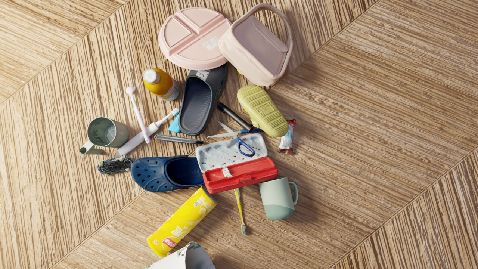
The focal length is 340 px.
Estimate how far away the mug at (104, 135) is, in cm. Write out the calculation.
Edge pixels: (80, 152), (127, 128)
Physical size ≈ 15.4 cm
Size in the image = √((127 − 80)² + (152 − 128)²) = 53 px
Distance from the camera = focal length × physical size ÷ size in the image = 340 × 15.4 ÷ 53 = 98.8 cm
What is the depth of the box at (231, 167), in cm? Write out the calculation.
Edge pixels: (203, 180), (274, 163)
Physical size ≈ 20.1 cm
Size in the image = √((274 − 203)² + (180 − 163)²) = 73 px
Distance from the camera = focal length × physical size ÷ size in the image = 340 × 20.1 ÷ 73 = 93.6 cm
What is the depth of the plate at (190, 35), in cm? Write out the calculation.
Edge pixels: (160, 28), (228, 28)
Physical size ≈ 19.4 cm
Size in the image = 228 − 160 = 68 px
Distance from the camera = focal length × physical size ÷ size in the image = 340 × 19.4 ÷ 68 = 97.0 cm
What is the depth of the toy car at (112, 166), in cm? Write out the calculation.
Edge pixels: (97, 168), (132, 161)
Physical size ≈ 10.4 cm
Size in the image = √((132 − 97)² + (168 − 161)²) = 36 px
Distance from the camera = focal length × physical size ÷ size in the image = 340 × 10.4 ÷ 36 = 98.2 cm
